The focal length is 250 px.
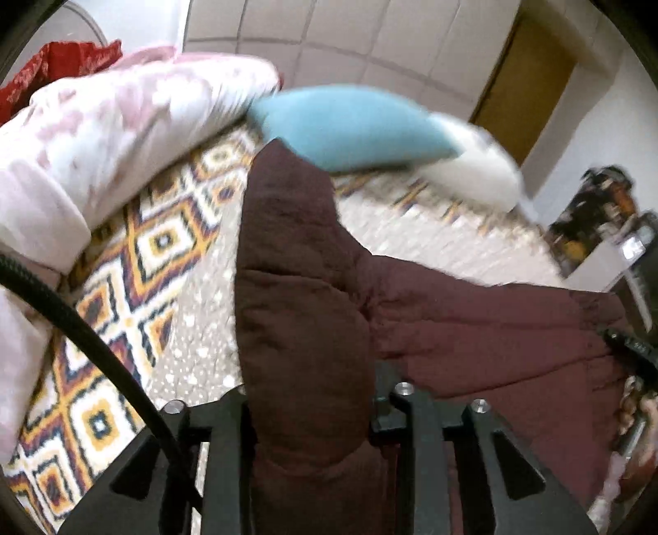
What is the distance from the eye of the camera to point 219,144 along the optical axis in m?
0.485

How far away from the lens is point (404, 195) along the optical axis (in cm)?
51.0

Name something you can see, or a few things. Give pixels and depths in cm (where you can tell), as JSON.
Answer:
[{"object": "white pillow", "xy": [473, 173], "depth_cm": 50.3}, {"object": "teal pillow", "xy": [350, 124], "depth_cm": 39.9}, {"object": "black cable", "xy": [82, 329]}, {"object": "dark maroon padded jacket", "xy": [473, 329]}, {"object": "pink-white duvet", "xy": [103, 136]}]

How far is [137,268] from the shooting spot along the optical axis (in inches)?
10.29

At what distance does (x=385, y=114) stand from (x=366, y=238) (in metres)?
0.273

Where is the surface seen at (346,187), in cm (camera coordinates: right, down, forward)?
(3.8, -16.9, 47.0)

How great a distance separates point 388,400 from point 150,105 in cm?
45.1

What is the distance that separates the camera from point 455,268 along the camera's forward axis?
1.280ft

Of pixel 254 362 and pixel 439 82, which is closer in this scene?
pixel 254 362

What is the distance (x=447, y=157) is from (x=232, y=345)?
22.22 inches

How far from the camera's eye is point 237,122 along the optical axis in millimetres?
570

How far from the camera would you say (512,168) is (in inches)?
20.55

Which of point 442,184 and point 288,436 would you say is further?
point 442,184

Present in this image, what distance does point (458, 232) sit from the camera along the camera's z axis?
0.466 meters

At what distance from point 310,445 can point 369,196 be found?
0.457m

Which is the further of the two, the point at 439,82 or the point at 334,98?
the point at 439,82

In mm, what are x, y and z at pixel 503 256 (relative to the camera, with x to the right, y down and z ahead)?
(394, -41, 468)

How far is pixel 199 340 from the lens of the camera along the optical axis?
22.8cm
